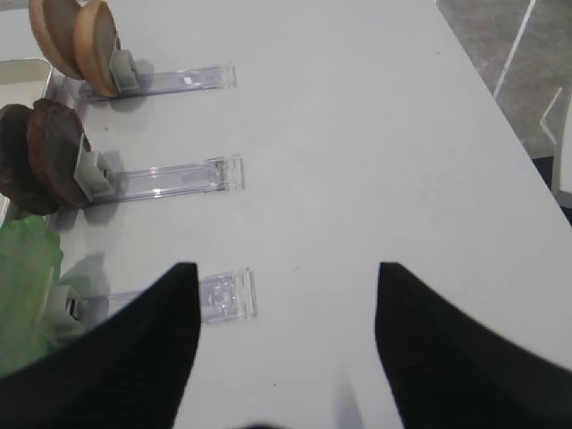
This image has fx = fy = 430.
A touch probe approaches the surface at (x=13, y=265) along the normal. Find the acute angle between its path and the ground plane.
1 deg

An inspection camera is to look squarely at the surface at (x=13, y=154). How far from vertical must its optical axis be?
79 deg

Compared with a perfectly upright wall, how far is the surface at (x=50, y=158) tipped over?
2 deg

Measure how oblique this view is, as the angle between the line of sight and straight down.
35 deg

